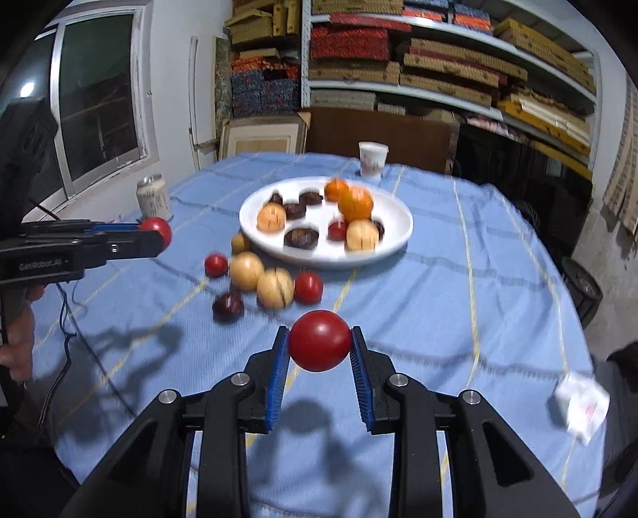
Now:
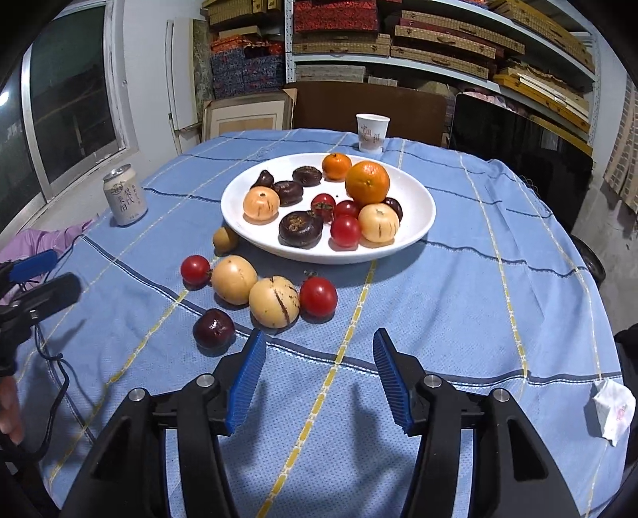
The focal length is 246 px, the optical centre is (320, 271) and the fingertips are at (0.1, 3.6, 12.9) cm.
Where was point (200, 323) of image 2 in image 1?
[217, 303]
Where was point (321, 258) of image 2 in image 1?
[316, 263]
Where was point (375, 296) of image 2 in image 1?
[355, 290]
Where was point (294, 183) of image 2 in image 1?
[299, 204]
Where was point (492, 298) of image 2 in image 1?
[458, 298]
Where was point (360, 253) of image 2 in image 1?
[346, 260]
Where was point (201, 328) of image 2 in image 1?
[218, 306]
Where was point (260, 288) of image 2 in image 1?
[266, 279]
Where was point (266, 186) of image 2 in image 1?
[276, 204]
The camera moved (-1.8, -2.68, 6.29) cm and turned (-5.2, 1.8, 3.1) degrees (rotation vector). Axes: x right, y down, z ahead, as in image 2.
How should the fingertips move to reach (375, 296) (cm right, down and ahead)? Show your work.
In image 1: (355, 290)
Lens distortion: small
Corrected for the turn = (355, 290) rotated by (5.2, -1.8, -3.1) degrees = (347, 266)
Parallax in y = 266 − 296 = -30 px
Pixels from centre = 266 − 271 = -5 px
Depth = (focal length × move down − pixels from centre × move ahead) ÷ parallax = (246 × (-2.68) − (-5) × 6.29) ÷ (-30) = (-659.28 − (-31.45)) ÷ (-30) = -627.83 ÷ (-30) = 20.9 cm
Right of the camera = (x − centre x) × depth ÷ focal length = (375 − 320) × 20.9 ÷ 246 = 4.7 cm
Down from the camera = (y − centre y) × depth ÷ focal length = (296 − 271) × 20.9 ÷ 246 = 2.1 cm
Offset = (right, down, depth) − fingertips = (4.7, 2.1, 20.9) − (0.1, 3.6, 12.9) = (4.6, -1.5, 8.0) cm
Between the fingers? no
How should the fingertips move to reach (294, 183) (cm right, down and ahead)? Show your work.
In image 1: (299, 204)
Lens distortion: small
Corrected for the turn = (299, 204) rotated by (5.2, -1.8, -3.1) degrees = (286, 181)
Parallax in x = 286 − 294 = -8 px, too small to triangulate
Depth ≈ 29.9 cm
Right of the camera ≈ -3.4 cm
Down from the camera ≈ -11.3 cm
Offset = (right, down, depth) − fingertips = (-3.4, -11.3, 29.9) − (0.1, 3.6, 12.9) = (-3.5, -14.9, 17.0) cm
Between the fingers? no
